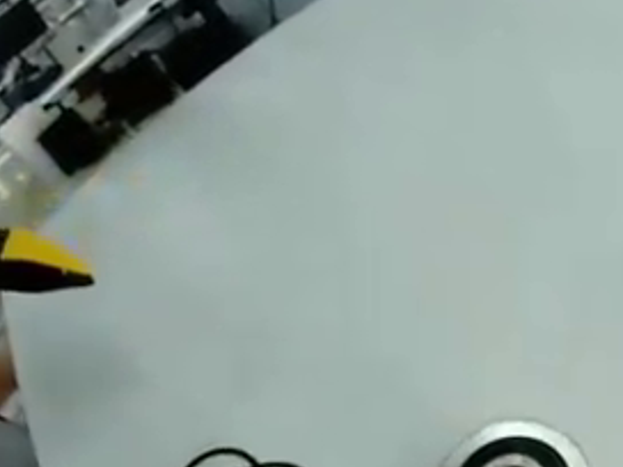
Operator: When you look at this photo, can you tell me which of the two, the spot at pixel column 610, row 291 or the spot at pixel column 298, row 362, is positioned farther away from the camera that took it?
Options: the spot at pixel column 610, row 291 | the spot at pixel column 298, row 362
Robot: the spot at pixel column 298, row 362
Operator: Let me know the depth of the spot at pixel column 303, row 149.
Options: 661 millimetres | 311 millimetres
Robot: 311 millimetres
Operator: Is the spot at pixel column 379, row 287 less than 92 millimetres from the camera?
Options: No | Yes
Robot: No
